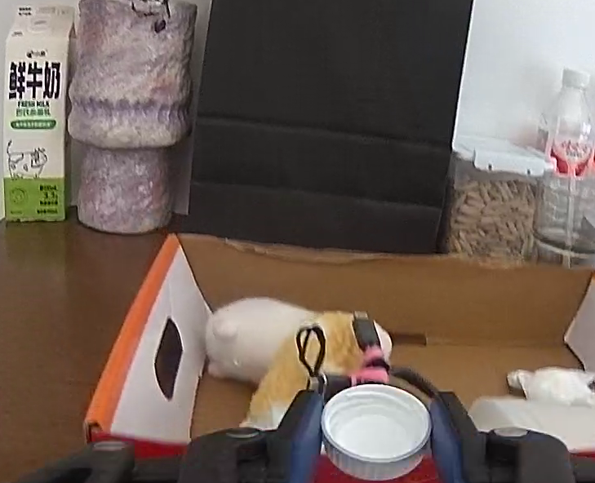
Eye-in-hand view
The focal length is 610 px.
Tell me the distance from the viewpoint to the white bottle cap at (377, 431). approx. 12.9 cm
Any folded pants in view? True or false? false
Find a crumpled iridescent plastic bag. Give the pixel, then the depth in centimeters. not in view
